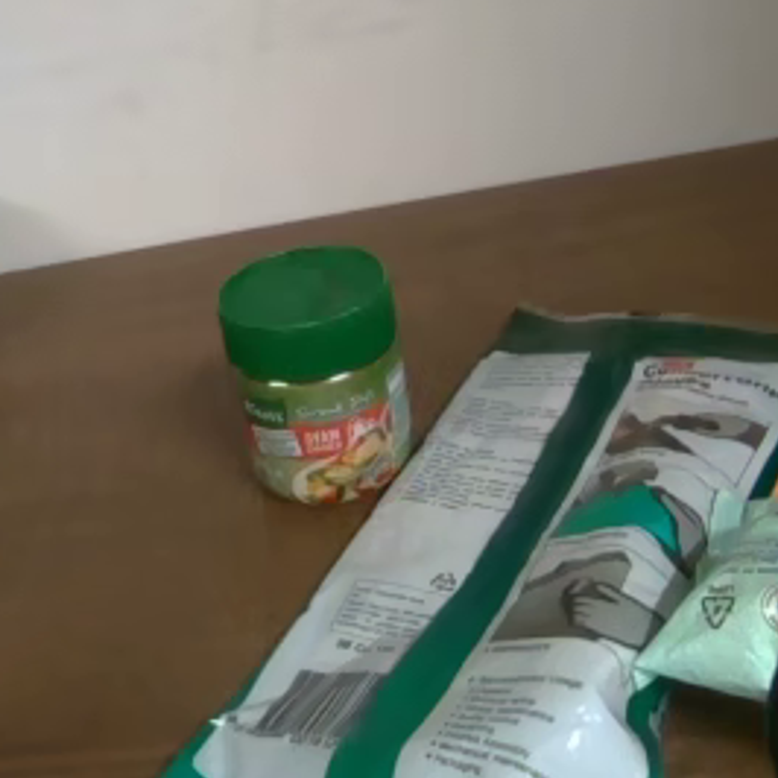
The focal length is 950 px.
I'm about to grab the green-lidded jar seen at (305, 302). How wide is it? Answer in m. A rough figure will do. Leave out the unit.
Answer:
0.06
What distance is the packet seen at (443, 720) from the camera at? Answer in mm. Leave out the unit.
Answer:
243
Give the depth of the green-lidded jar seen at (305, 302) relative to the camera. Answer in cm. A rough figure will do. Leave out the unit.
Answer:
35
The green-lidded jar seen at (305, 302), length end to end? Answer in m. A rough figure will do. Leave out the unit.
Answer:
0.10
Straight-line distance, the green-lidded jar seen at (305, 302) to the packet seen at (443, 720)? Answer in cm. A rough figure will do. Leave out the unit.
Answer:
15
